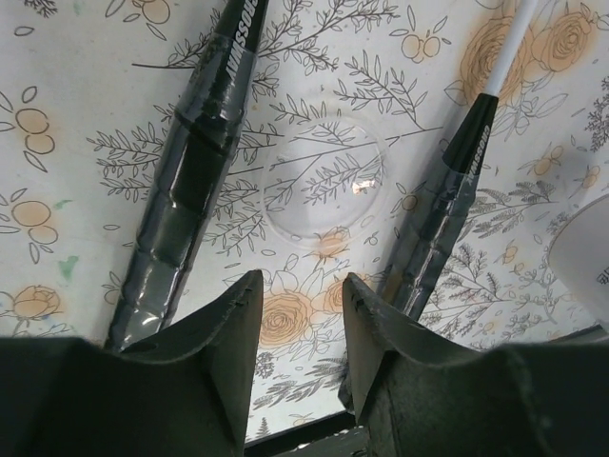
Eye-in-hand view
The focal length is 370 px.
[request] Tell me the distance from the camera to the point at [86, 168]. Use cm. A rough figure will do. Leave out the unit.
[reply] 14
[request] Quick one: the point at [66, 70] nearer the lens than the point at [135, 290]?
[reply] yes
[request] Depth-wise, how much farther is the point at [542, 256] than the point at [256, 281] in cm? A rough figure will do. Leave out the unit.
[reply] 13
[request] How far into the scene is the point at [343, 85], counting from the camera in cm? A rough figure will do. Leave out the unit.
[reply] 16
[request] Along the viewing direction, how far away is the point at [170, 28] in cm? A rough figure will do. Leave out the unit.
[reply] 13
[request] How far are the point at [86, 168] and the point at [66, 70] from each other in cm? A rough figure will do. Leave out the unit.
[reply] 3
